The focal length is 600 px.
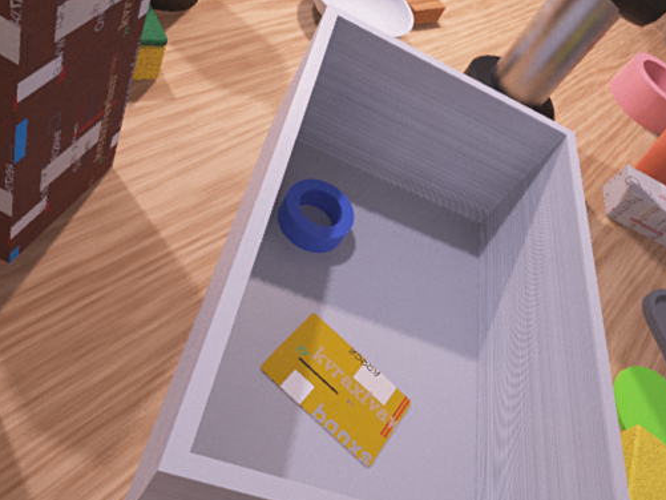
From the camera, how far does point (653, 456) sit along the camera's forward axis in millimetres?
403

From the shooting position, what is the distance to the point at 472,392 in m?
0.412

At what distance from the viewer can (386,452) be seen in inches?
14.35

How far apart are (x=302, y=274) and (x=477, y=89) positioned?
0.576 ft

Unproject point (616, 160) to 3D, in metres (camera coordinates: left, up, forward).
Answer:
(-0.334, 0.105, 0.677)

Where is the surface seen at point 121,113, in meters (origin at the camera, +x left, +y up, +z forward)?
(0.121, 0.079, 0.361)

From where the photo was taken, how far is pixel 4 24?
0.735ft

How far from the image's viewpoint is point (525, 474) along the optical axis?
0.331 m

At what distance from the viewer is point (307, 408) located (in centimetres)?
36.0

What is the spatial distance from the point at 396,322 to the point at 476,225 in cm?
13.8

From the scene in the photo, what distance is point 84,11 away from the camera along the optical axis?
254 millimetres

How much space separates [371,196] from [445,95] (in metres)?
0.103

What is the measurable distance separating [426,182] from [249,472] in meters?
0.319

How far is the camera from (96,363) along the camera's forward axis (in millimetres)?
334
